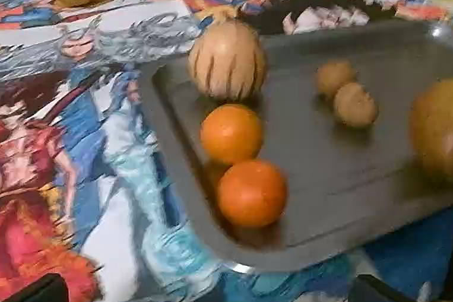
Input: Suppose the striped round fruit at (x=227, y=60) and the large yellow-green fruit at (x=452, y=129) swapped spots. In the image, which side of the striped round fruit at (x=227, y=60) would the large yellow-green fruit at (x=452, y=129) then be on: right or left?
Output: left
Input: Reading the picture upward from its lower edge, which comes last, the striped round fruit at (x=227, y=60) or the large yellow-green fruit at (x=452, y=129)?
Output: the striped round fruit
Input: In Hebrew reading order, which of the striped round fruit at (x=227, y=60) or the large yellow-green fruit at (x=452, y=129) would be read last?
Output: the striped round fruit
